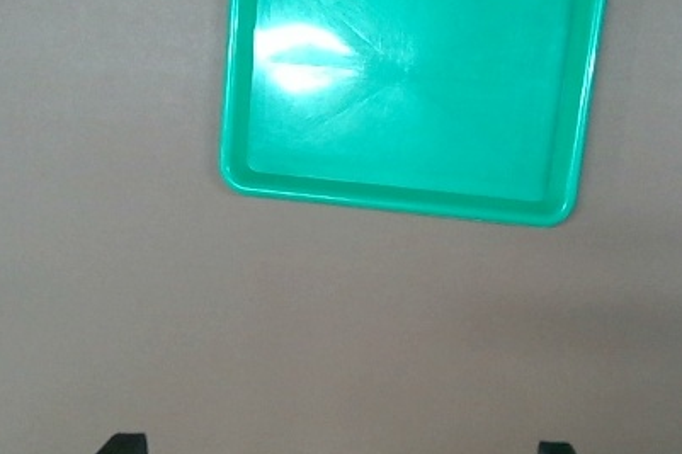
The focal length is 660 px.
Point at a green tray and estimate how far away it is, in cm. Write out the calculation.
Location: (414, 70)
Edges: (227, 54), (591, 88)
Apparent size = sqrt((591 - 227)^2 + (88 - 54)^2) = 366 px
True size: about 33.7 cm
Distance from the camera = focal length * true size / apparent size = 660 * 33.7 / 366 = 60.8 cm
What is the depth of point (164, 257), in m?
0.669
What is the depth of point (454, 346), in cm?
67.4
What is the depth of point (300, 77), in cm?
63.2
